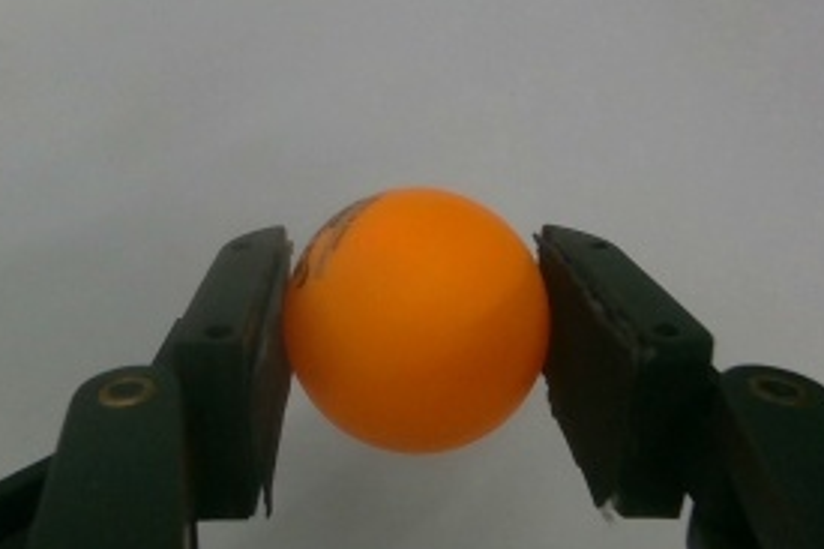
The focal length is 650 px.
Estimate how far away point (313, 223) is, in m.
0.19
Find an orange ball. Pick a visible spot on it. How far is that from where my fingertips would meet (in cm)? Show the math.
Where the fingertips would meet: at (406, 283), depth ~ 11.4 cm
Orange ball: at (414, 319), depth ~ 8.0 cm
Forward = object depth - fingertip depth = 8.0 - 11.4 = -3.4 cm
Right of the fingertips ~ -0.2 cm
Down from the fingertips ~ 0.2 cm
Total distance = sqrt(forward**2 + right**2 + down**2) = sqrt((-3.4)**2 + (-0.2)**2 + 0.2**2) = 3.4 cm
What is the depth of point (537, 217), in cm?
20.2
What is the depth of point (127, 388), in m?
0.07
